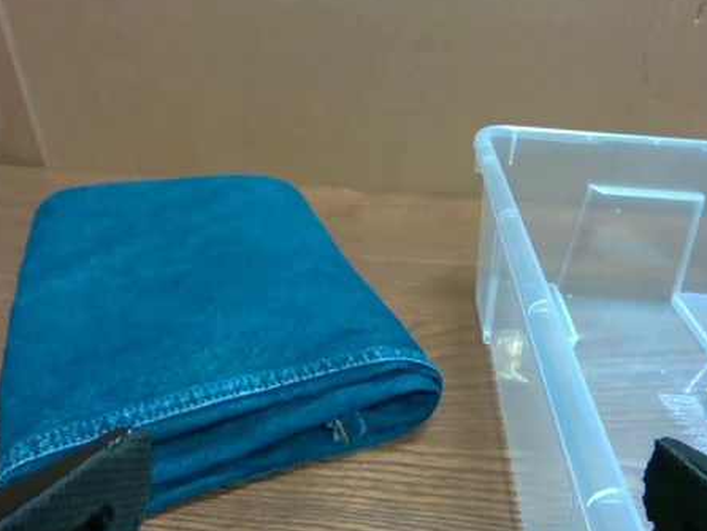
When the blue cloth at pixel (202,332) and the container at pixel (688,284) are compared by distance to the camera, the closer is the blue cloth.
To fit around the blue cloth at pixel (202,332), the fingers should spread 22.0 cm.
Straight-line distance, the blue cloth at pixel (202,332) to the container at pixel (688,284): 38.5 cm.
